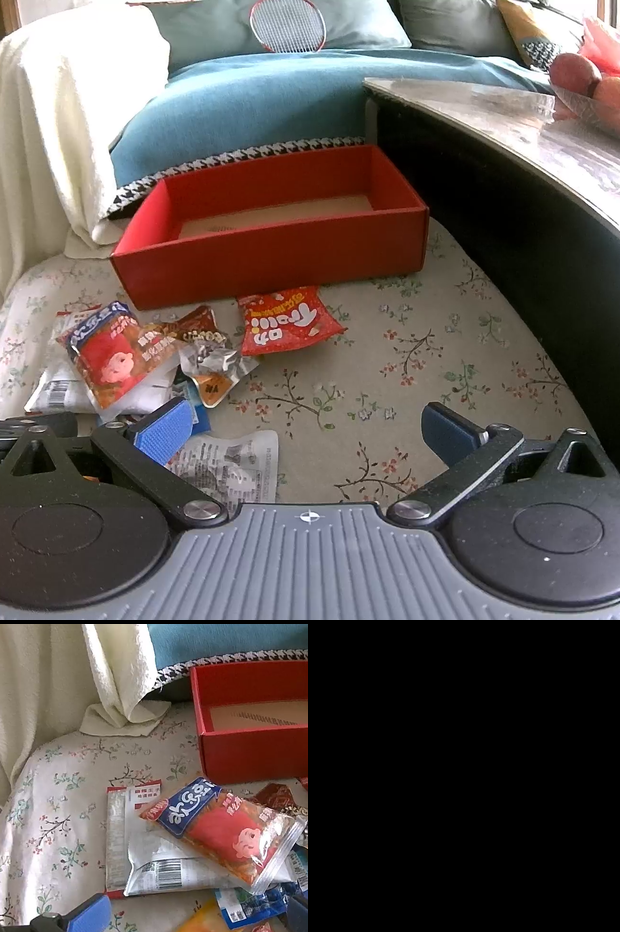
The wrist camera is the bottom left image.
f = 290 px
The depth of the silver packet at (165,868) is two hundred twenty-three millimetres.
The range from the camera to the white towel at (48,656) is three hundred sixty-six millimetres.
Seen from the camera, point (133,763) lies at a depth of three hundred sixty-seven millimetres.
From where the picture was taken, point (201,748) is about two hundred seventy-eight millimetres away.
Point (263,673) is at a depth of three hundred ninety-one millimetres.
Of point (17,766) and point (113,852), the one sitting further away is point (17,766).
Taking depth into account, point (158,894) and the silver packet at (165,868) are thirty-five millimetres apart.
